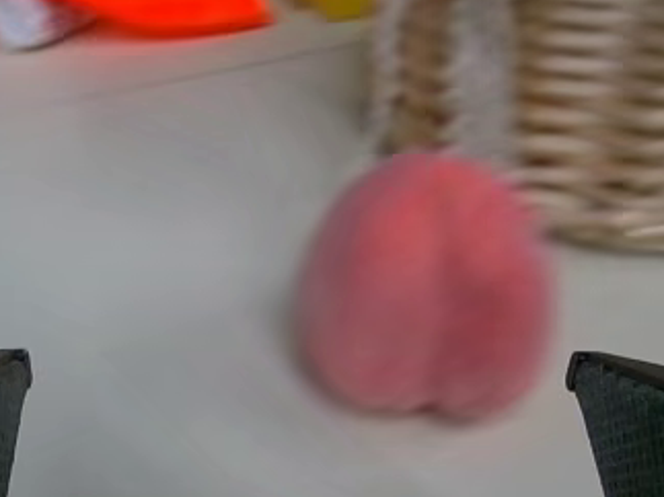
Input: How far is pixel (241,450) from me, looking through this camera?
Output: roughly 19.4 cm
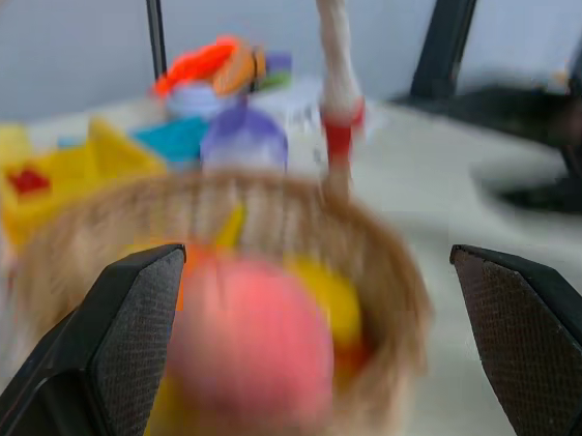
Input: How far is pixel (244,365) from me, looking through this camera?
Output: roughly 14.2 cm
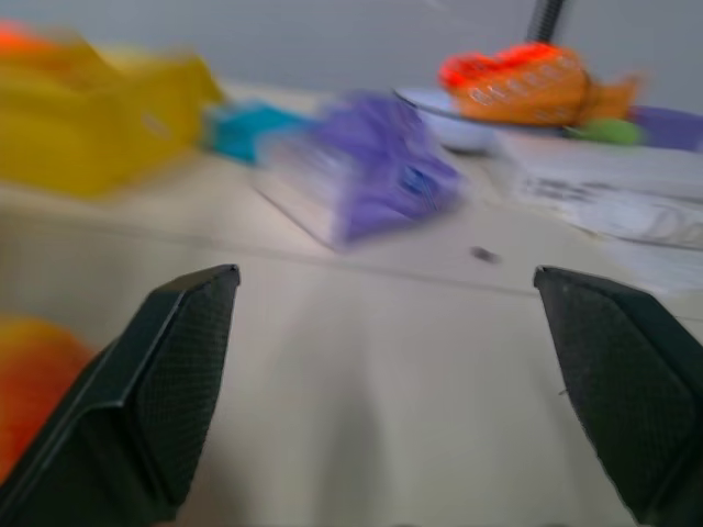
Input: How far is pixel (677,228) from me, looking through this camera?
Output: roughly 30.3 cm
